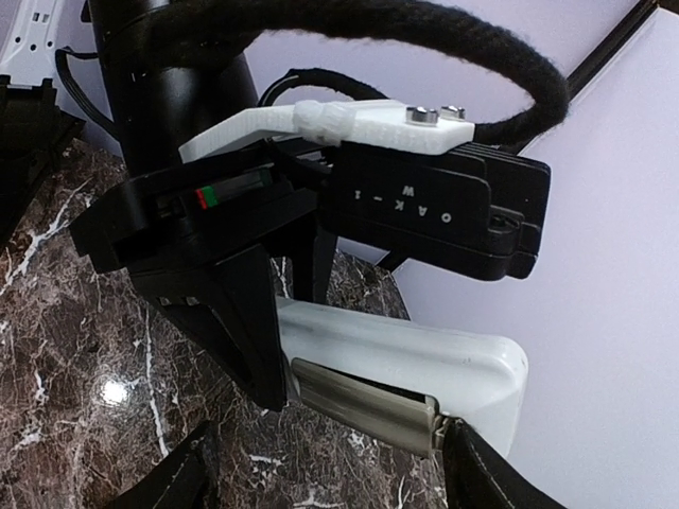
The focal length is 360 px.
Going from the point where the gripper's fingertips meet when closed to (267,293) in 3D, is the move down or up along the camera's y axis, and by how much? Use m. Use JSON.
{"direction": "up", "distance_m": 0.040}

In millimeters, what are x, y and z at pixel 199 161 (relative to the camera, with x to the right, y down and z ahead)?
(-36, -26, 96)

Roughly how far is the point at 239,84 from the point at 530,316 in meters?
0.634

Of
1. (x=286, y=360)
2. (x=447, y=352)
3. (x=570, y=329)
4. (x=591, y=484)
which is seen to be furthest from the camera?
(x=570, y=329)

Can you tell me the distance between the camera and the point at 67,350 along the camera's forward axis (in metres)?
0.275

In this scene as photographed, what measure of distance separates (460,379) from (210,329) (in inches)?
3.77

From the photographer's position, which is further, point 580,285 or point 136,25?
point 580,285

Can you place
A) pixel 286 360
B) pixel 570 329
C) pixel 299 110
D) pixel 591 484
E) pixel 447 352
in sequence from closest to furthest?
pixel 299 110 → pixel 447 352 → pixel 286 360 → pixel 591 484 → pixel 570 329

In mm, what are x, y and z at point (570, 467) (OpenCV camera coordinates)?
(381, 336, 420)

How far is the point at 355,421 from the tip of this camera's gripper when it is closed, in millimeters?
23

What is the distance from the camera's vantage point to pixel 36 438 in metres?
0.204

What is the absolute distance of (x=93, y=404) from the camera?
0.262 meters

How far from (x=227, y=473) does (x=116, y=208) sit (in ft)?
1.048

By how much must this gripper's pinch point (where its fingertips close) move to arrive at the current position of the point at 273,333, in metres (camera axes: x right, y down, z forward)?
(-0.020, -0.025, 0.028)

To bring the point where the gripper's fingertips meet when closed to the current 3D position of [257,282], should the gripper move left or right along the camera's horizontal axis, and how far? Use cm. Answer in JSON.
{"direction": "left", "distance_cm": 2.3}

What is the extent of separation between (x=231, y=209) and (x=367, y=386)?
6.8cm

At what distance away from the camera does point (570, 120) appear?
2.030 ft

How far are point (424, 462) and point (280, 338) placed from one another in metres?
0.483

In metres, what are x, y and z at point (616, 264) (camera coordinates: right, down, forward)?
(0.484, 0.015, 0.480)

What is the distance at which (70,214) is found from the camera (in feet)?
1.207

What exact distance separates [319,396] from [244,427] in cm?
28.0

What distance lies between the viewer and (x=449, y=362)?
9.6cm

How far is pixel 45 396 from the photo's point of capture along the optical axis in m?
0.233

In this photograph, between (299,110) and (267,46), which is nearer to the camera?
(299,110)

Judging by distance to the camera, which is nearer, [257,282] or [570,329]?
[257,282]

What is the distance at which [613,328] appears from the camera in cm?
45.4

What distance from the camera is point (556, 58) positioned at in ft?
1.882
